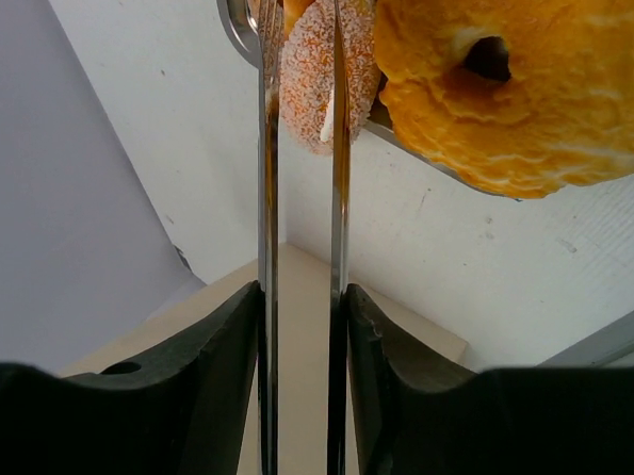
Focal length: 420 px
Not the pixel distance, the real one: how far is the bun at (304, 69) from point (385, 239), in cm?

20.4 centimeters.

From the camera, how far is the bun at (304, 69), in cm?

23.5 centimeters.

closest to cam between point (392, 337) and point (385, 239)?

Point (392, 337).

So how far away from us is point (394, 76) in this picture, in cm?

21.2 centimeters.

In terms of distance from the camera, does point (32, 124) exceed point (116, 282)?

No.

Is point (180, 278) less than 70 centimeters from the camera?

No.

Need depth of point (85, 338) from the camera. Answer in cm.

96.3 centimeters.

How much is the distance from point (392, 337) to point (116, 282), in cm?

99.0 centimeters.

